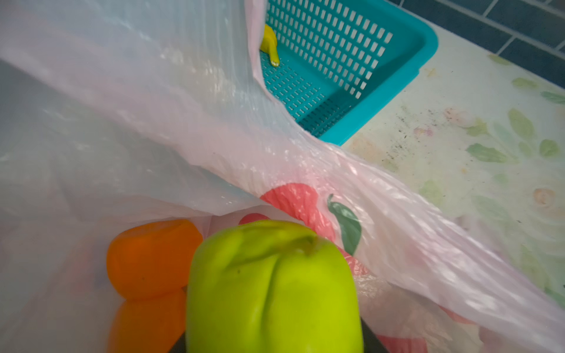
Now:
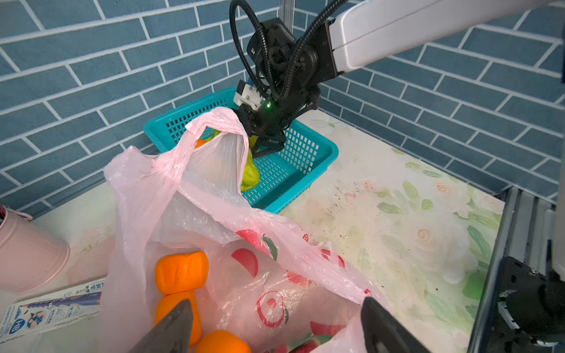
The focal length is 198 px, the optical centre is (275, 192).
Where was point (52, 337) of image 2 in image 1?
out of view
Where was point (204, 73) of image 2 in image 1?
out of view
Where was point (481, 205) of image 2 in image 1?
out of view
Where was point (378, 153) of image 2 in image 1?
[468, 63]
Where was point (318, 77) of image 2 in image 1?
moved
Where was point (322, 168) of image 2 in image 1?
[410, 73]
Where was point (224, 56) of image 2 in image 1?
out of view
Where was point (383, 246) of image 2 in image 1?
[478, 214]
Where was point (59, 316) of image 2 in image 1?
out of view
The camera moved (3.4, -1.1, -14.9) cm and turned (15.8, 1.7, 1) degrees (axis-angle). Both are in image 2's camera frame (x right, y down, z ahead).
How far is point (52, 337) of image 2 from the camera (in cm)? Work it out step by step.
In image 1: out of view, so can't triangulate
Depth by eye ≈ 29.4 cm
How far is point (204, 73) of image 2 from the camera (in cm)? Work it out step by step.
In image 1: out of view, so can't triangulate
Depth by eye ≈ 55.1 cm
